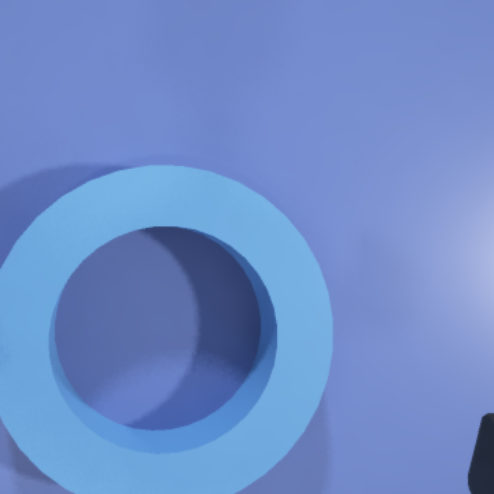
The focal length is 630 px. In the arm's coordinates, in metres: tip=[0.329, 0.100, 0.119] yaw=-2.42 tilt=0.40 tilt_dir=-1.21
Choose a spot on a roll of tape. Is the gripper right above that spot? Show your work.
Roll of tape: pixel (203, 443)
Spot straight below the gripper: (151, 331)
Gap right in the image ≈ 0.017 m
Gap up in the image ≈ -0.034 m
Image right, in the arm's axes = (cos(yaw), sin(yaw)) = (cos(-2.42), sin(-2.42)) = (-0.751, -0.661)
Image up, in the arm's axes = (-sin(yaw), cos(yaw)) = (0.661, -0.751)
Move = gap right · image right + gap up · image up = 0.017 · (-0.751, -0.661) + (-0.034) · (0.661, -0.751) = (-0.035, 0.014) m
Goal = tip + move = (0.329, 0.100) + (-0.035, 0.014) = (0.294, 0.114) m
Length of the move = √((-0.035)² + 0.014²) = 0.038 m
Lined up (within 0.02 m)? 0.038 ≥ 0.02, so no
